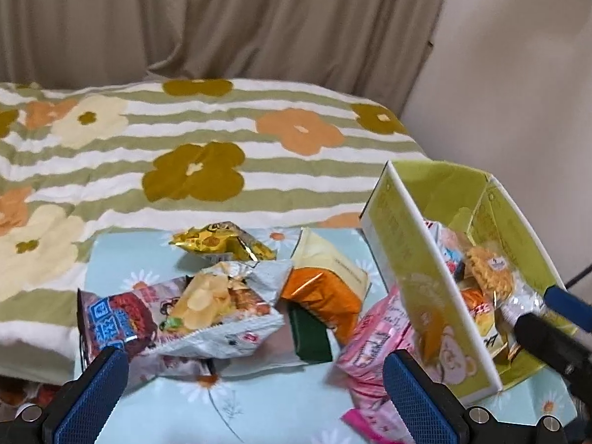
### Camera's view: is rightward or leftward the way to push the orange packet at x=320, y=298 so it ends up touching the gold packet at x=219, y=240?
leftward

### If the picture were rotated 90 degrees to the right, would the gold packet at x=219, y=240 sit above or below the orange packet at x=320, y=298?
above

